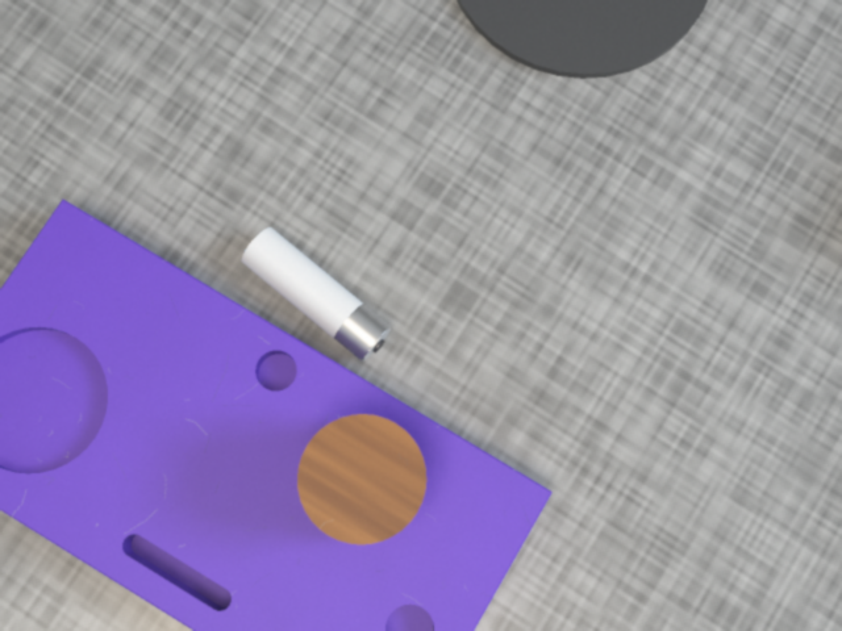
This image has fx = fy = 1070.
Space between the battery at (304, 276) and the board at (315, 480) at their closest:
0.5 cm
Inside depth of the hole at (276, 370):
0.8 cm
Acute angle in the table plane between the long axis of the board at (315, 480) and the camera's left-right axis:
31°
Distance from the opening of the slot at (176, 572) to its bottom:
1.1 cm
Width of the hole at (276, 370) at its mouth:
1.2 cm
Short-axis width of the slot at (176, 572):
0.7 cm
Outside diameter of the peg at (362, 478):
3.4 cm
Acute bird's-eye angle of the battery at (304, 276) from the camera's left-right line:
40°
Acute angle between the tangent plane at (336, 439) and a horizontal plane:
0°
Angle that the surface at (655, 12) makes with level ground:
0°
